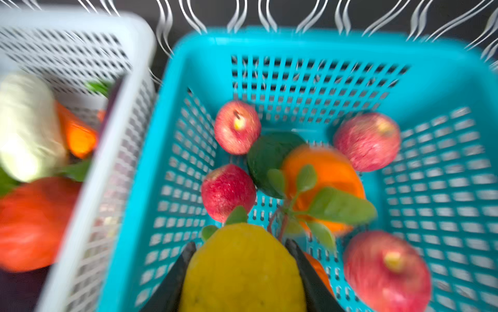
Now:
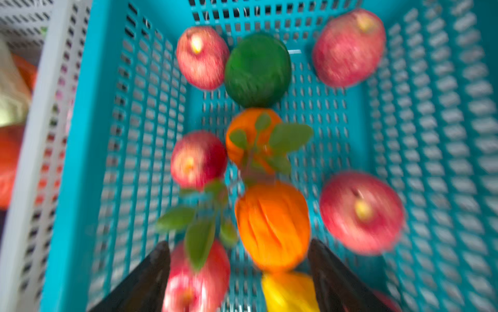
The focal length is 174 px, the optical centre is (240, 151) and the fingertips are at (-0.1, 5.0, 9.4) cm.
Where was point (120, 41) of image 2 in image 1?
[179, 109]
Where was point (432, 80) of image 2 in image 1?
[444, 174]
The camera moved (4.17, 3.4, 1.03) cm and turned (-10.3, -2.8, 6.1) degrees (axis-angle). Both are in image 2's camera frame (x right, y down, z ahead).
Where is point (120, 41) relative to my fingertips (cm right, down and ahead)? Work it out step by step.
In image 1: (179, 109)
Lens distortion: small
With the camera's turn undone = (179, 109) rotated by (10.3, 2.8, -6.1) degrees = (179, 82)
Disparity in x = 179 - 120 = 59 px
Pixels from centre = 179 - 240 = -61 px
Depth = (focal length * move right - pixels from centre * move ahead) / disparity = (174 * 4.17 - (-61) * 1.03) / 59 = (725.58 - (-62.83)) / 59 = 788.41 / 59 = 13.4 cm
Right of the camera: about -9.2 cm
Down from the camera: about -7.9 cm
Offset = (right, down, depth) - fingertips = (-9.2, -7.9, 13.4) - (-0.1, 5.0, 9.4) = (-9.1, -12.9, 4.0) cm
Between the fingers? no
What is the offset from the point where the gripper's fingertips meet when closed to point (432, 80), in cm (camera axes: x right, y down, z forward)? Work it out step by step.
In image 1: (444, 174)
Lens distortion: small, but non-square pixels can throw off triangulation
Depth by eye: about 12.6 cm
Right of the camera: about 14.0 cm
Down from the camera: about -4.8 cm
Offset = (right, down, depth) - fingertips = (14.0, -4.8, 12.6) - (-0.1, 5.0, 9.4) = (14.1, -9.8, 3.2) cm
Between the fingers? no
